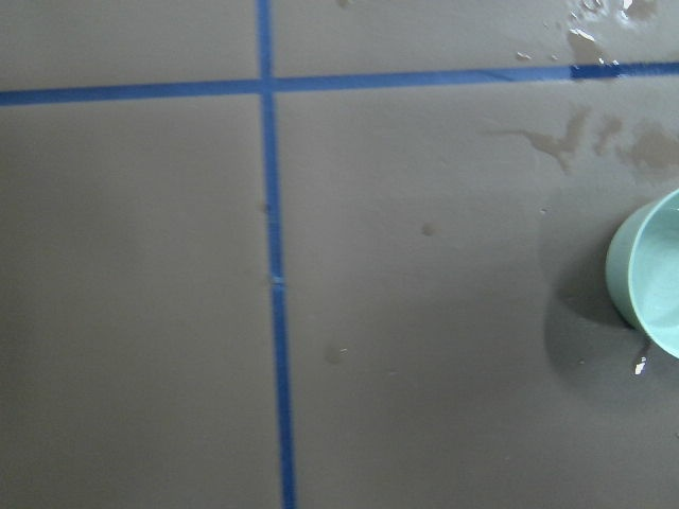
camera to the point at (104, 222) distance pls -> ~13.0 in
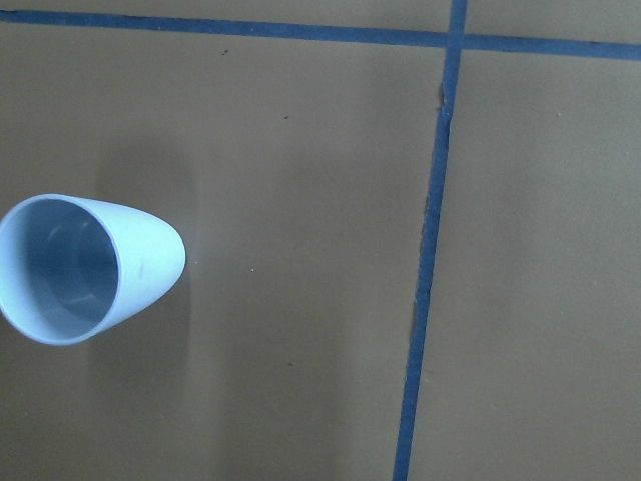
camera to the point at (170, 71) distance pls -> ~13.2 in
